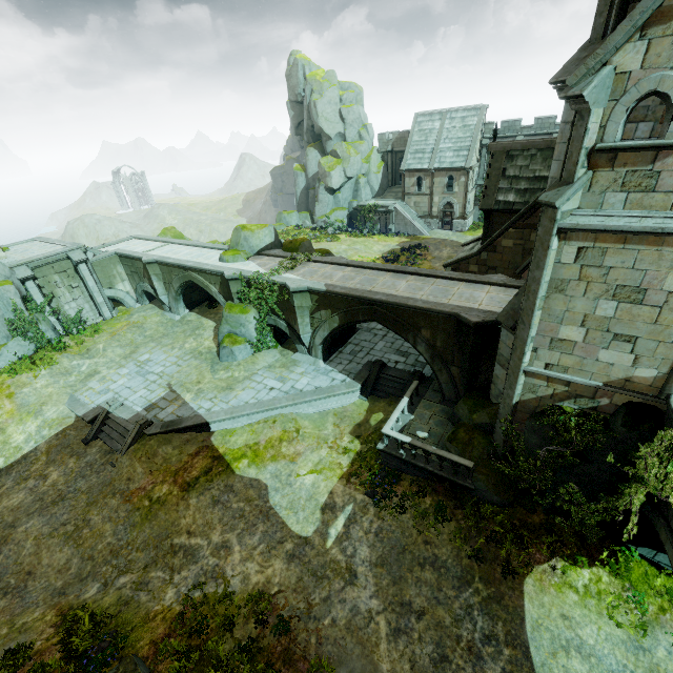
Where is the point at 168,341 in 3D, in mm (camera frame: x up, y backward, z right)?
(-343, -24422, -12173)

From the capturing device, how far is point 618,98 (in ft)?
23.2

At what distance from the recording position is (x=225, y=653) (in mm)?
9898

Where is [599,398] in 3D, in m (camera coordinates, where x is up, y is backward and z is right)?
(-1.84, -10.06, 7.88)

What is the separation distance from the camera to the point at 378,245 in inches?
1644

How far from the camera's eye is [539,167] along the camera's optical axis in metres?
17.5

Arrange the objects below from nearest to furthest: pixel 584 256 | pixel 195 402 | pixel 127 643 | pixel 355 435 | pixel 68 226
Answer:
pixel 584 256
pixel 127 643
pixel 355 435
pixel 195 402
pixel 68 226

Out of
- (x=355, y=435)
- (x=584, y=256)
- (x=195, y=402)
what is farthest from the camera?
(x=195, y=402)

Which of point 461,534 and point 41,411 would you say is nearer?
point 461,534

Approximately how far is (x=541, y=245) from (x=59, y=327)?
31.2m

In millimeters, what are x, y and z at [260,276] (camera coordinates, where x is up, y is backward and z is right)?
(3467, -19297, -4372)

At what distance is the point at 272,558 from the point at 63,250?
2596 centimetres

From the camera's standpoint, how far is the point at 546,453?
11.0 metres

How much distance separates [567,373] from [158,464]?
56.6ft

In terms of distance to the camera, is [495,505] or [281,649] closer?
[281,649]

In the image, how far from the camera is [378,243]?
138ft

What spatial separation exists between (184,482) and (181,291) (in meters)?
15.5

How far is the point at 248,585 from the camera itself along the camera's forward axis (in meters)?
11.7

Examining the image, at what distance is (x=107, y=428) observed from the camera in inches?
707

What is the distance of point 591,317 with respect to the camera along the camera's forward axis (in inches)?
360

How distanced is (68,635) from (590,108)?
19627mm

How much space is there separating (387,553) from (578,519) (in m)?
6.40
